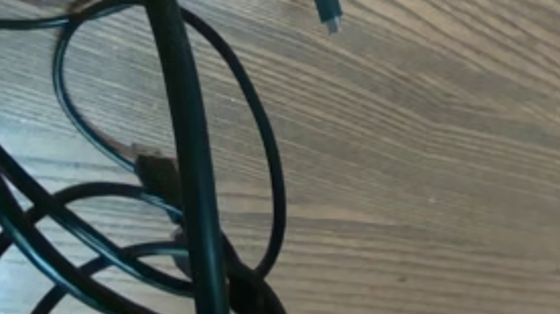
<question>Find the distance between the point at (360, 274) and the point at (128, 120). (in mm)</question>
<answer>approx. 196 mm</answer>
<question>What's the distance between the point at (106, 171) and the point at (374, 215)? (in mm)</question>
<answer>approx. 175 mm</answer>
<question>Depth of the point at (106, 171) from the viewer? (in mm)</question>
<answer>approx. 360 mm</answer>
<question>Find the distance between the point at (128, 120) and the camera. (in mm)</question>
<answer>approx. 351 mm</answer>
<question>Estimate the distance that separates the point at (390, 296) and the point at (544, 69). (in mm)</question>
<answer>approx. 182 mm</answer>
